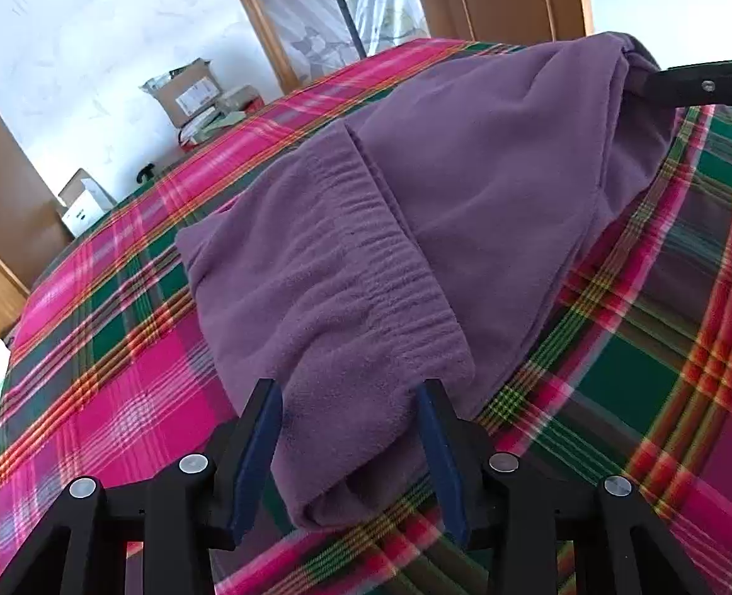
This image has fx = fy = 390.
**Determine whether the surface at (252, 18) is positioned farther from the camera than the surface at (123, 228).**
Yes

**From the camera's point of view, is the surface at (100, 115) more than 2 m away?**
No

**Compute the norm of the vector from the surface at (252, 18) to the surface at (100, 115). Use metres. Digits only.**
0.623

